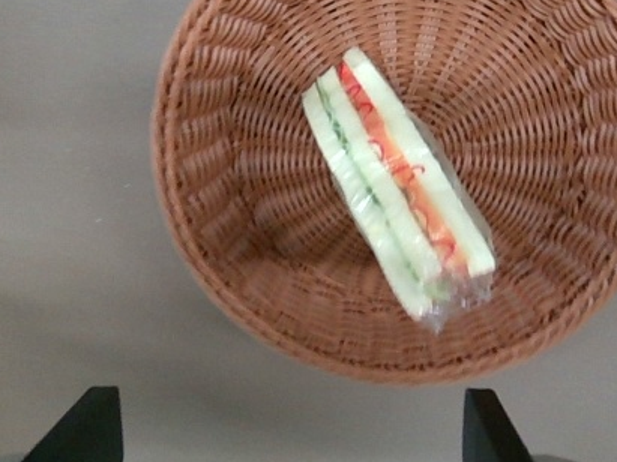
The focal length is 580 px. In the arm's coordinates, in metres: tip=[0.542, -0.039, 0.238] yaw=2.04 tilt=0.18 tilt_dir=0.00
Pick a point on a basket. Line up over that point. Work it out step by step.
Basket: pixel (231, 66)
Spot straight below the gripper: (349, 173)
Error right in the picture: about -0.068 m
Error up in the picture: about 0.071 m
Picture right, in the arm's axes = (cos(yaw), sin(yaw)) = (cos(2.04), sin(2.04)) = (-0.452, 0.892)
Picture up, in the arm's axes = (-sin(yaw), cos(yaw)) = (-0.892, -0.452)
Move = error right * picture right + error up * picture up = -0.068 * (-0.452, 0.892) + 0.071 * (-0.892, -0.452) = (-0.033, -0.093) m
New position = tip + move = (0.542, -0.039) + (-0.033, -0.093) = (0.509, -0.132) m
Length of the move = sqrt((-0.033)^2 + (-0.093)^2) = 0.099 m
Lined up before moving (within 0.02 m)? 0.099 >= 0.02, so no
